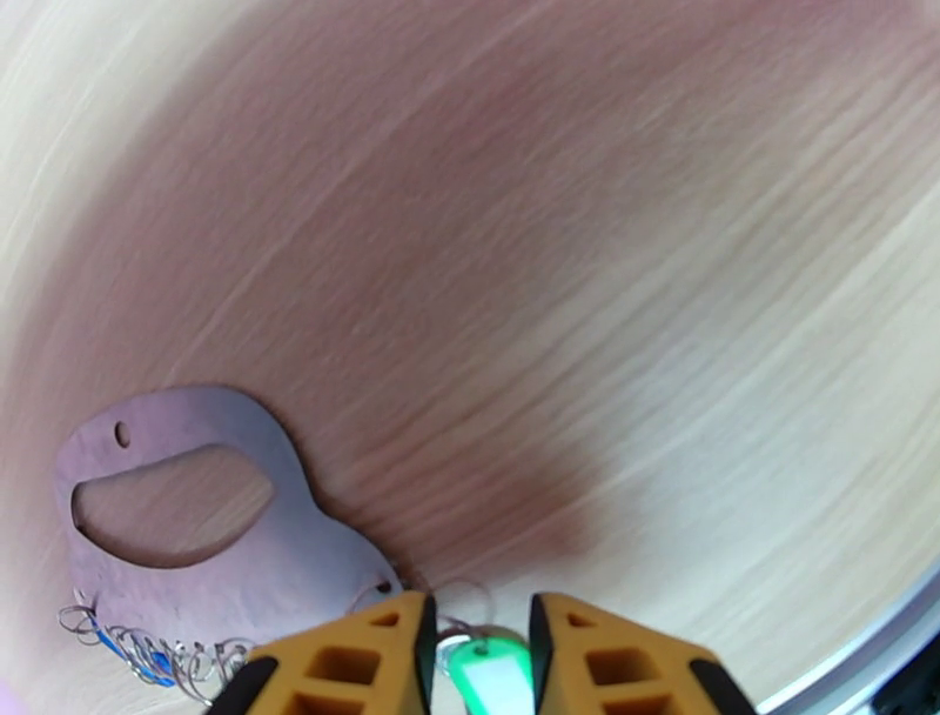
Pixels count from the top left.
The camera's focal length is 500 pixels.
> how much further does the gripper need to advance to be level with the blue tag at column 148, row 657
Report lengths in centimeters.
0.8 centimetres
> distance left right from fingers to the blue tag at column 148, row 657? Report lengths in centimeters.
left: 13.6 centimetres
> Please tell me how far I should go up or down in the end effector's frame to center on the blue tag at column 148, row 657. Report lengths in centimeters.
down: 8.0 centimetres
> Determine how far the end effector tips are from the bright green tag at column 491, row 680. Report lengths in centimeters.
3.9 centimetres
